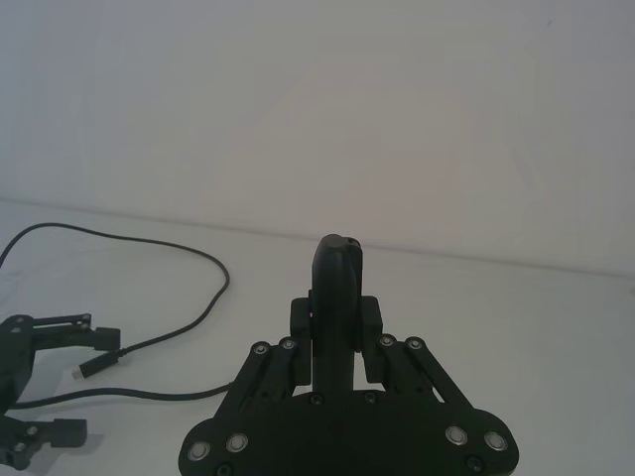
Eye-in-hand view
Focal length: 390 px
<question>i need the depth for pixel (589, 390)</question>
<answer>385 millimetres.</answer>
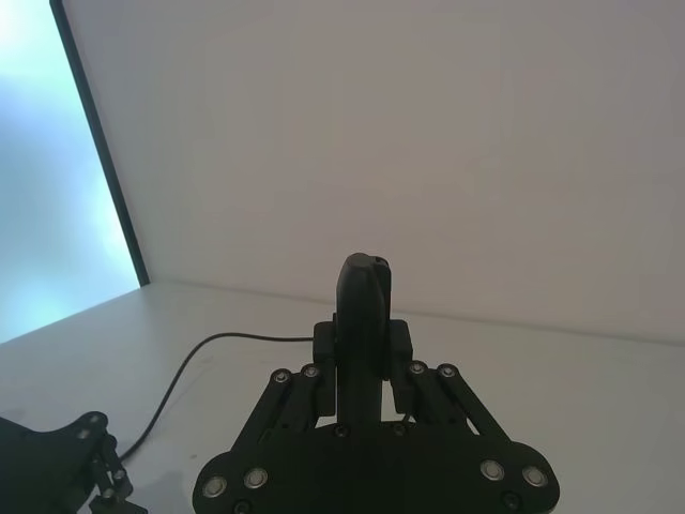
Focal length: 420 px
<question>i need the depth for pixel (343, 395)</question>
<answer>159 millimetres.</answer>
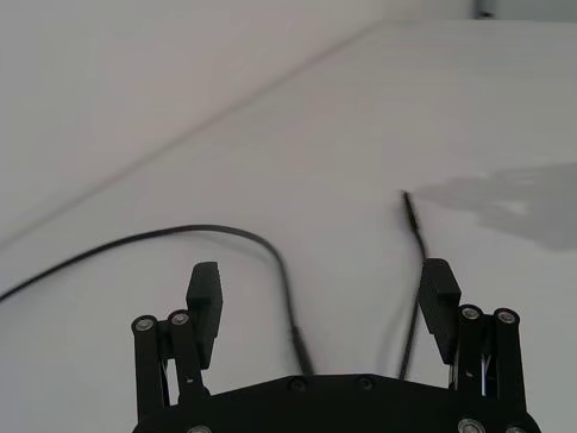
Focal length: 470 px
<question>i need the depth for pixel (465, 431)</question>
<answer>103 millimetres.</answer>
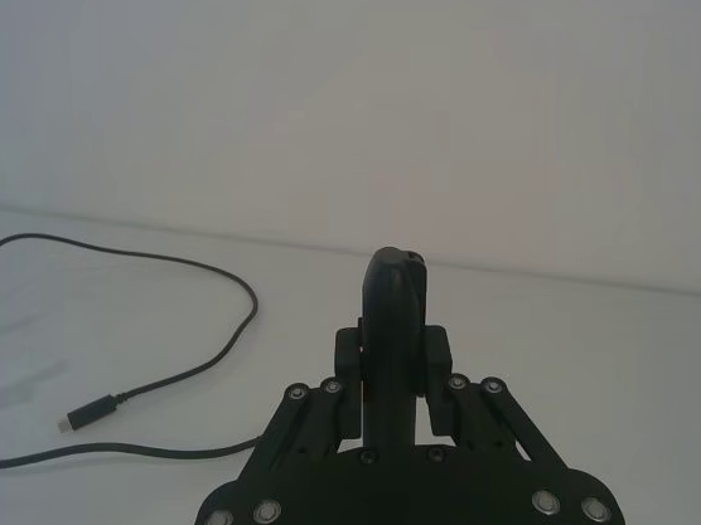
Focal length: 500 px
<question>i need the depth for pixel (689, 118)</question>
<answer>482 millimetres.</answer>
